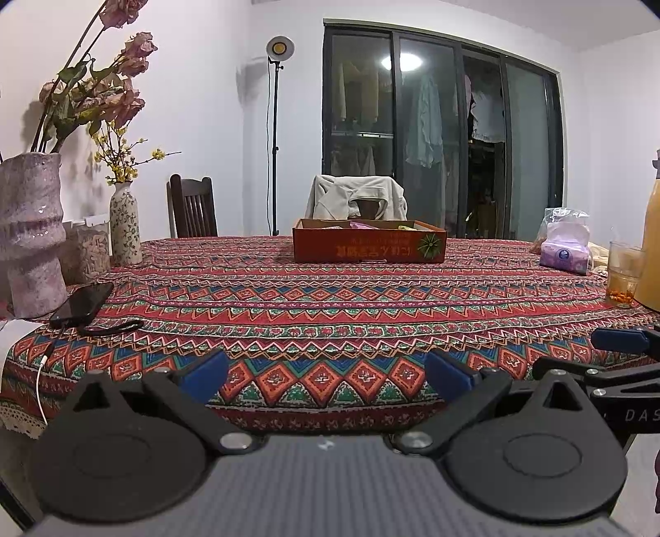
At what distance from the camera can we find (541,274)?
21.46 inches

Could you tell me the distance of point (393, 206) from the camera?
60.68 inches

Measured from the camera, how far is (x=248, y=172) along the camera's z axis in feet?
6.802

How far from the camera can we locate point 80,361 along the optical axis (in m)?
0.219

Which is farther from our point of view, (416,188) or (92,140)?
(416,188)

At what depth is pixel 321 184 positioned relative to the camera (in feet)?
5.034

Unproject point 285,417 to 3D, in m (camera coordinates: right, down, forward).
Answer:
(-0.031, 0.105, 0.211)

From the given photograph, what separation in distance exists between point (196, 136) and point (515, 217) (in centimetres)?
254.0

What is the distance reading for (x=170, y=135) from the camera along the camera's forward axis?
37.45 inches

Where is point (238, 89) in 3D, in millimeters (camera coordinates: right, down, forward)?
(-598, -1254, 1752)

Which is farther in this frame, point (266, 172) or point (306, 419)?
point (266, 172)

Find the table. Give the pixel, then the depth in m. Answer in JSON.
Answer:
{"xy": [330, 298], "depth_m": 0.419}

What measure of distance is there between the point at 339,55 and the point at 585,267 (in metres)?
2.326

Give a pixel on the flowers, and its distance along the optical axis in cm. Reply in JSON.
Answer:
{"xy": [103, 87], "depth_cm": 33.4}

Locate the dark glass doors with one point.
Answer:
[441,136]

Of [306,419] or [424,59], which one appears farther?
[424,59]

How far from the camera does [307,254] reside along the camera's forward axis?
2.000 feet

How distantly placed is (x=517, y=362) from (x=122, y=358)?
1.218ft

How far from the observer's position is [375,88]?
2.109 metres

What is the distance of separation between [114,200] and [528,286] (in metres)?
0.837
